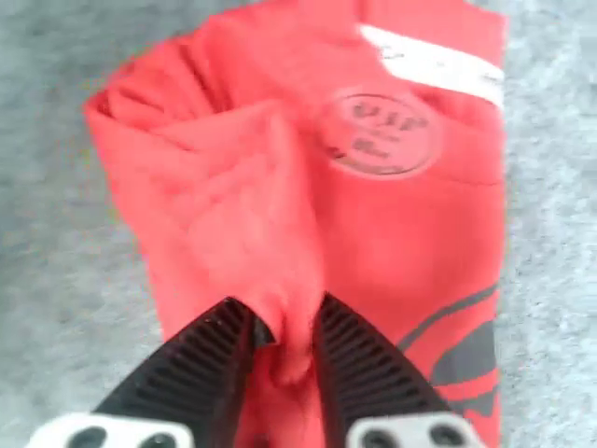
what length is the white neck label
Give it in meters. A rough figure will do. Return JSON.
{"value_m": 0.04}
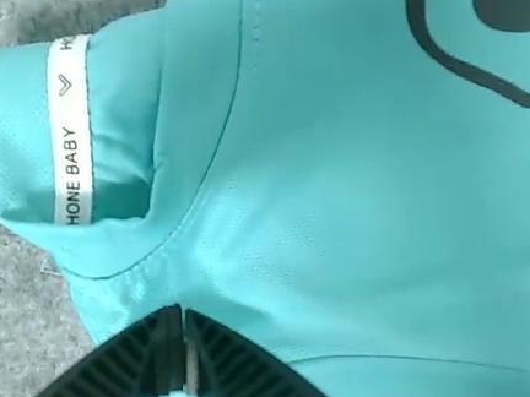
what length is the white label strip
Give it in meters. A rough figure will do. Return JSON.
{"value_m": 0.05}
